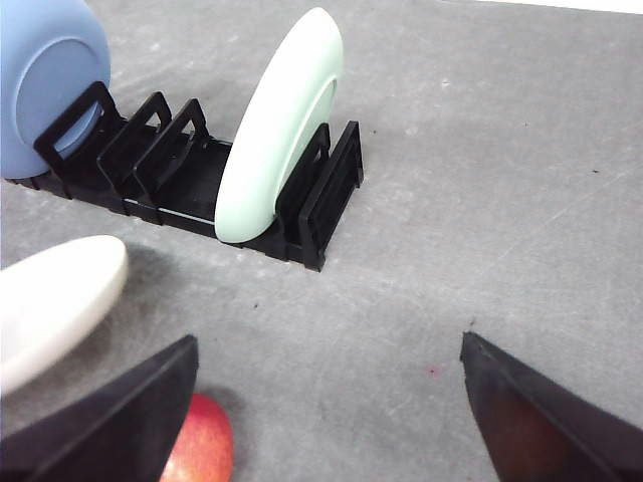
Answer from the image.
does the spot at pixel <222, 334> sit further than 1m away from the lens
no
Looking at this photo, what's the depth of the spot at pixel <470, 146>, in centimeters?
That's 48.3cm.
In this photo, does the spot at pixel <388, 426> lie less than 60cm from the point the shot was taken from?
yes
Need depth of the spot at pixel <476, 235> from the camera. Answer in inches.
The depth is 16.5in.
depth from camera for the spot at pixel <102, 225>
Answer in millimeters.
I'd estimate 481mm.
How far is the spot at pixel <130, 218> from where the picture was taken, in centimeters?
I'd say 48.2cm.
